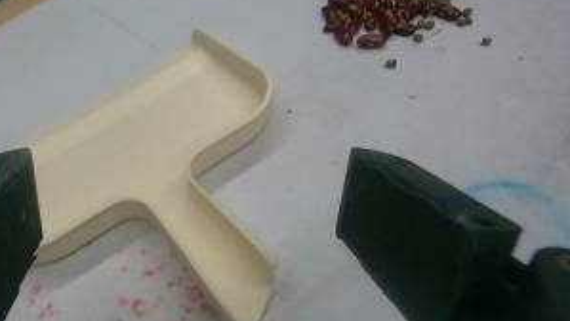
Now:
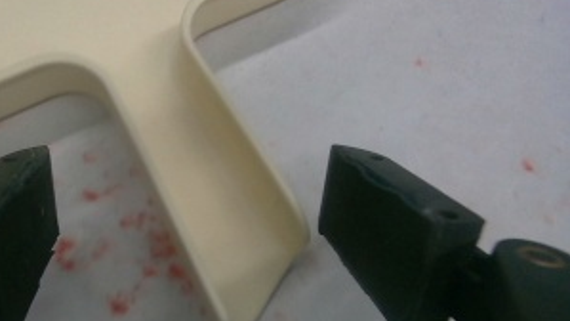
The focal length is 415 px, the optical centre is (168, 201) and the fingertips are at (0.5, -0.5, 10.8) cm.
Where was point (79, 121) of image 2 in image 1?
[137, 233]
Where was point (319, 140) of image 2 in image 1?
[280, 216]
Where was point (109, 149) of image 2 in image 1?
[156, 245]
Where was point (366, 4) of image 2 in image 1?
[297, 137]
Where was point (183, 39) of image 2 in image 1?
[188, 178]
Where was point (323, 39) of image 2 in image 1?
[273, 161]
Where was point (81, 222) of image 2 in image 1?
[144, 289]
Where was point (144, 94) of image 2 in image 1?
[172, 210]
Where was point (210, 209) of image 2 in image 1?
[220, 267]
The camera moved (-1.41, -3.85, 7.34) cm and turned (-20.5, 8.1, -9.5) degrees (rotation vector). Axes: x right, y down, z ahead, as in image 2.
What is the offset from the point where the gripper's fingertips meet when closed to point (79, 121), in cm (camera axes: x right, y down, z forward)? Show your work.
In image 1: (137, 233)
Lens distortion: small
With the camera's turn undone = (137, 233) rotated by (20.5, -8.1, 9.5) degrees = (82, 70)
Shift in y = 70 − 121 = -51 px
Pixels from centre = 70 − 201 = -131 px
Depth = (focal length × move down − pixels from centre × move ahead) / shift = (415 × (-3.85) − (-131) × 7.34) / (-51) = (-1597.75 − (-961.54)) / (-51) = -636.21 / (-51) = 12.5 cm
Right of the camera = (x − centre x) × depth / focal length = (79 − 168) × 12.5 / 415 = -2.7 cm
Down from the camera = (y − centre y) × depth / focal length = (121 − 201) × 12.5 / 415 = -2.4 cm
From the fingertips = (right, down, depth) − fingertips = (-2.7, -2.4, 12.5) − (0.5, -0.5, 10.8) = (-3.2, -1.9, 1.7) cm
Would the fingertips close on that exact spot? no
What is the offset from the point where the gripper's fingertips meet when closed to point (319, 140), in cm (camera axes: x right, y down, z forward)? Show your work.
In image 1: (280, 216)
Lens distortion: small
With the camera's turn undone = (280, 216) rotated by (20.5, -8.1, 9.5) degrees = (231, 79)
Shift in x = 231 − 319 = -88 px
Pixels from centre = 231 − 168 = 63 px
Depth = (focal length × move right − pixels from centre × move ahead) / shift = (415 × (-1.41) − 63 × 7.34) / (-88) = (-585.15 − 462.42) / (-88) = -1047.57 / (-88) = 11.9 cm
Right of the camera = (x − centre x) × depth / focal length = (319 − 168) × 11.9 / 415 = 4.3 cm
Down from the camera = (y − centre y) × depth / focal length = (140 − 201) × 11.9 / 415 = -1.7 cm
From the fingertips = (right, down, depth) − fingertips = (4.3, -1.7, 11.9) − (0.5, -0.5, 10.8) = (3.8, -1.2, 1.1) cm
Would the fingertips close on that exact spot? maybe
